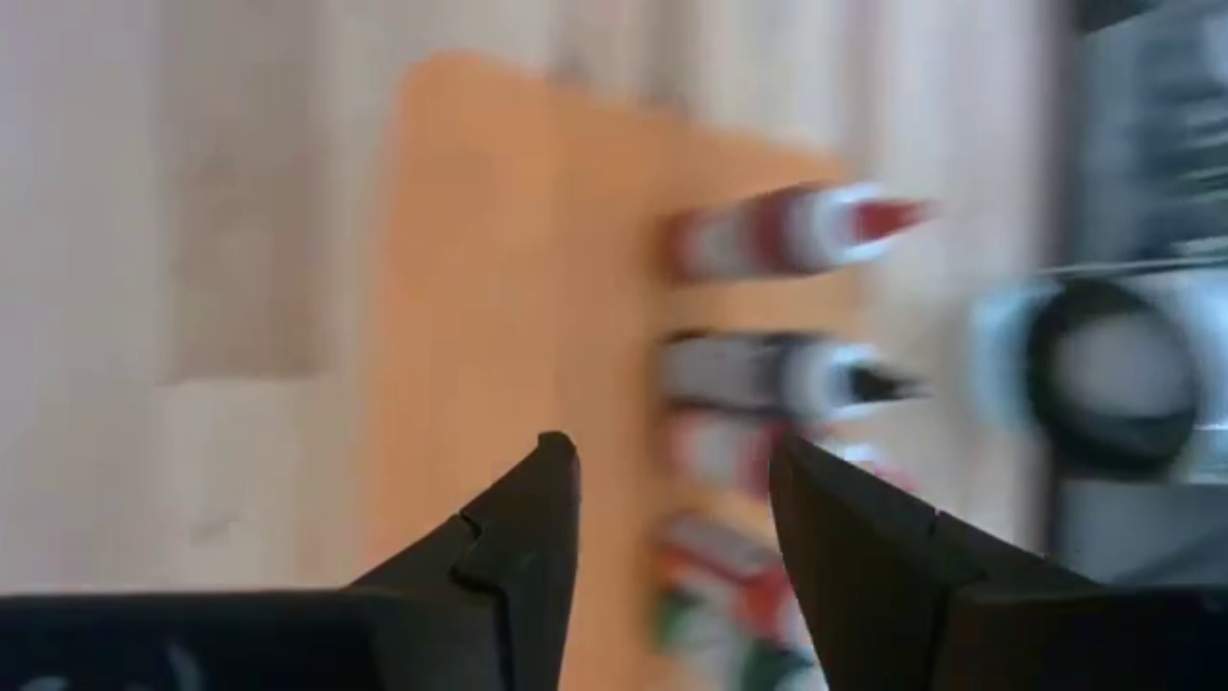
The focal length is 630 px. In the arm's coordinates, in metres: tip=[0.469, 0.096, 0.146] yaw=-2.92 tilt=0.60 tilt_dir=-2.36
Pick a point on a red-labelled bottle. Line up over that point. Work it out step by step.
Red-labelled bottle: pixel (808, 229)
Spot straight below the gripper: (443, 379)
Offset right in the picture ≈ 0.103 m
Offset up in the picture ≈ 0.055 m
Picture right, in the arm's axes = (cos(yaw), sin(yaw)) = (cos(-2.92), sin(-2.92)) = (-0.976, -0.220)
Picture up, in the arm's axes = (-sin(yaw), cos(yaw)) = (0.220, -0.976)
Move = offset right × picture right + offset up × picture up = 0.103 × (-0.976, -0.220) + 0.055 × (0.220, -0.976) = (-0.088, -0.076) m
Target = tip + move = (0.469, 0.096) + (-0.088, -0.076) = (0.381, 0.020) m
Distance to move = √((-0.088)² + (-0.076)²) = 0.116 m
Lined up already (within 0.02 m)? 0.116 ≥ 0.02, so no
